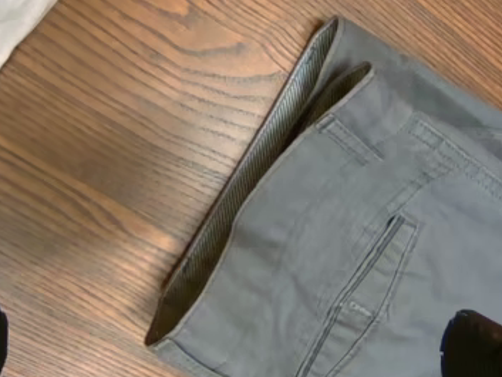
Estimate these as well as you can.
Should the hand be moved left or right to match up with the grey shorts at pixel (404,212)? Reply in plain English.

Right, I think.

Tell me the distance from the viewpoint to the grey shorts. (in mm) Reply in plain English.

I'd say 319 mm.

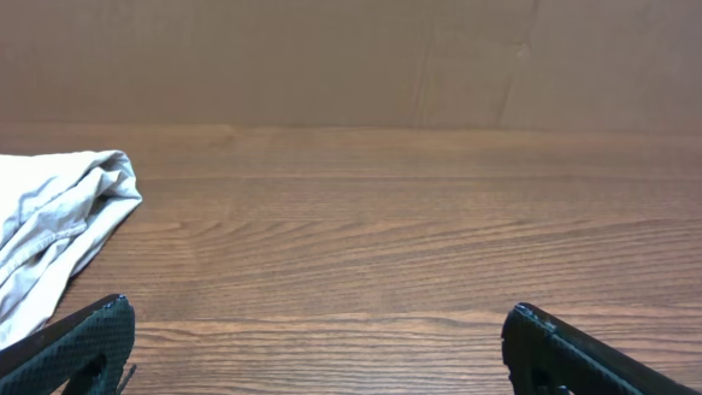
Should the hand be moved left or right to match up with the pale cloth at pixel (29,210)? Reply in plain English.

Left, I think.

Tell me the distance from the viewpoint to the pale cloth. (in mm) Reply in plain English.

I'd say 307 mm.

